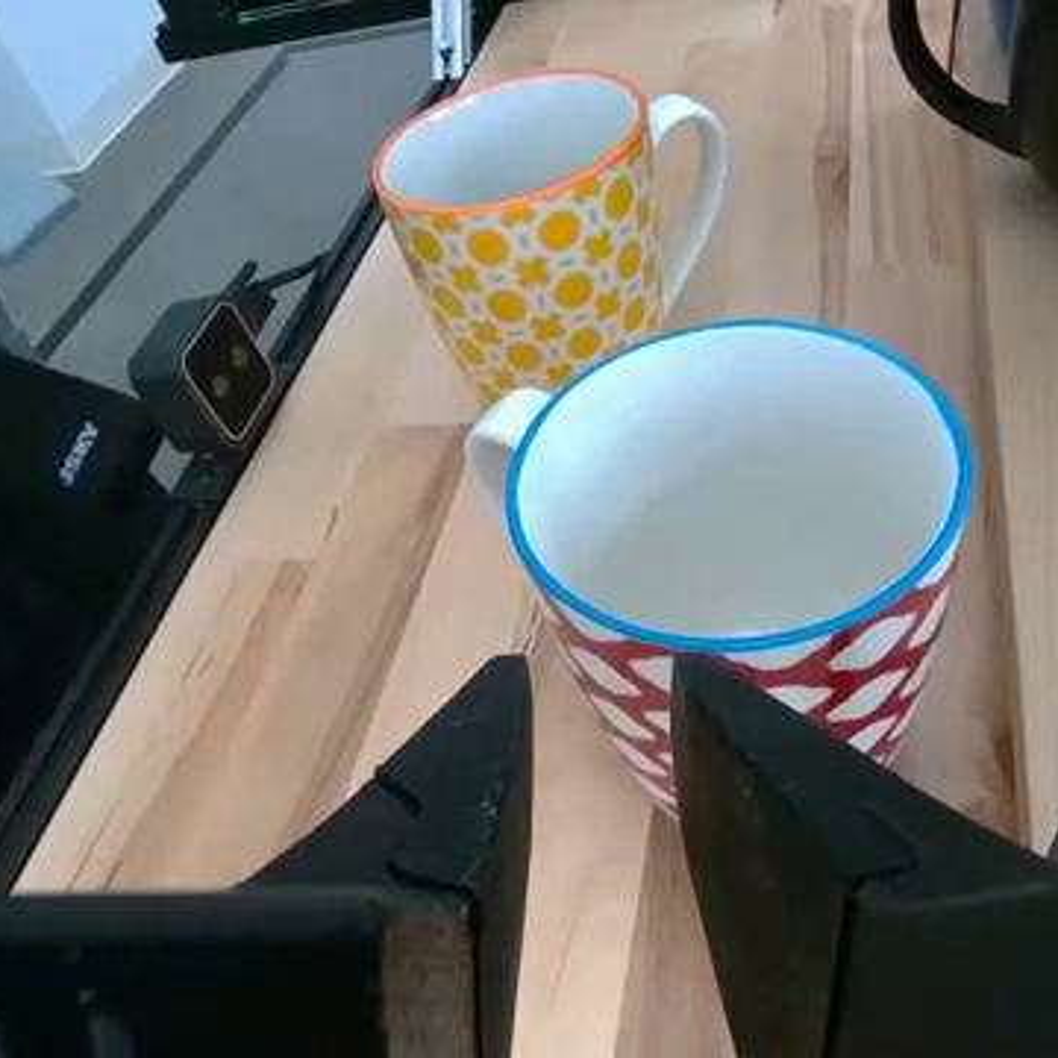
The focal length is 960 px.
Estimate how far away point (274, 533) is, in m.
0.358
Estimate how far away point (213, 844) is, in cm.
27.7
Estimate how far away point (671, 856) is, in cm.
24.4
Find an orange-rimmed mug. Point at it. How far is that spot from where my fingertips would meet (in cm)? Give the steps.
Where the fingertips would meet: pixel (604, 695), depth ≈ 10.9 cm
Orange-rimmed mug: pixel (553, 274), depth ≈ 28.0 cm
Forward = object depth - fingertip depth = 28.0 - 10.9 = 17.1 cm
Right of the fingertips ≈ 0.2 cm
Down from the fingertips ≈ -9.4 cm
Distance = sqrt(forward^2 + right^2 + down^2) = sqrt(17.1^2 + 0.2^2 + (-9.4)^2) = 19.5 cm
